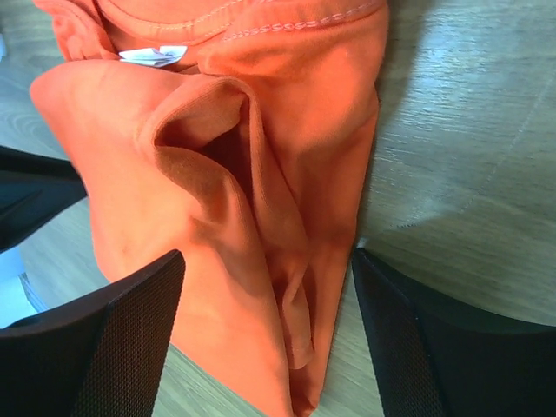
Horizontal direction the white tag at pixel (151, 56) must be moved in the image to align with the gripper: right.
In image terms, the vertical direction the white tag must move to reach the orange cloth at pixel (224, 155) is down.
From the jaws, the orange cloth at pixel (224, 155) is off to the left as seen in the photo.
